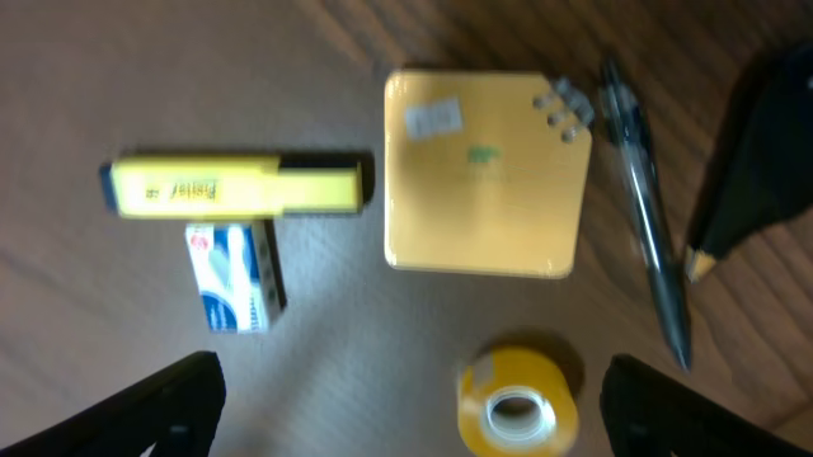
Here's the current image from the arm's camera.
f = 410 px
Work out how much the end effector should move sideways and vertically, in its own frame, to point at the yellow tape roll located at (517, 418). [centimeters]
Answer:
Move the gripper 5.4 cm to the right and 10.2 cm down.
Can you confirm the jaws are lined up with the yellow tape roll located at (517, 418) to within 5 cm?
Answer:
No.
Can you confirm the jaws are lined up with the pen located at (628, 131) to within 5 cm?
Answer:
No.
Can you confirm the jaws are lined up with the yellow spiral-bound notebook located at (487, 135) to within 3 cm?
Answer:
No.
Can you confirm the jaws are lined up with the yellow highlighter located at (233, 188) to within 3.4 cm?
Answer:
No.
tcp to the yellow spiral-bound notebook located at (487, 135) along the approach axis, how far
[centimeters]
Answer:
Estimated 8.9 cm.
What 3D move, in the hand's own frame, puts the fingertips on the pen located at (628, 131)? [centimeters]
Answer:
The fingertips will meet the pen located at (628, 131) after a gripper-frame move of 8.5 cm to the right, 3.6 cm up and 8.9 cm forward.
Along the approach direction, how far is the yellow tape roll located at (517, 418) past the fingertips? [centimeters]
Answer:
Roughly 7.1 cm ahead of the tips.
